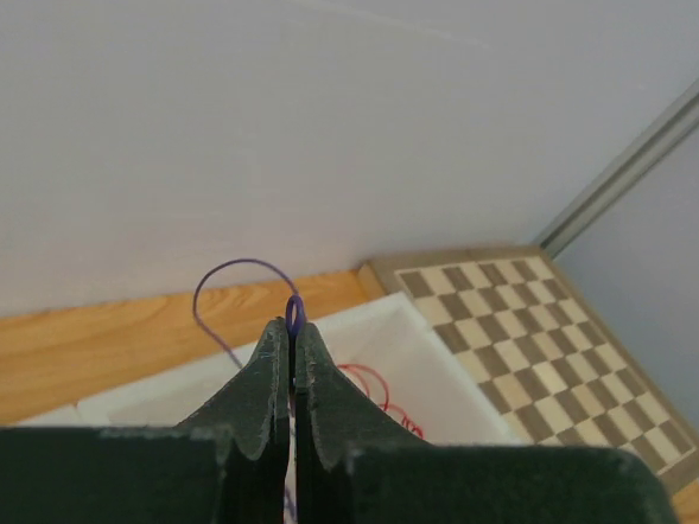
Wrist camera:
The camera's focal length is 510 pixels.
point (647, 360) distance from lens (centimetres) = 64
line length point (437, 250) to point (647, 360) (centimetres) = 31
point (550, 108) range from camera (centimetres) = 46
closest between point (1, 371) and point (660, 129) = point (1, 371)
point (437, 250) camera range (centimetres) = 56
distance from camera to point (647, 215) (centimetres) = 63
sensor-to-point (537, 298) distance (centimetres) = 58
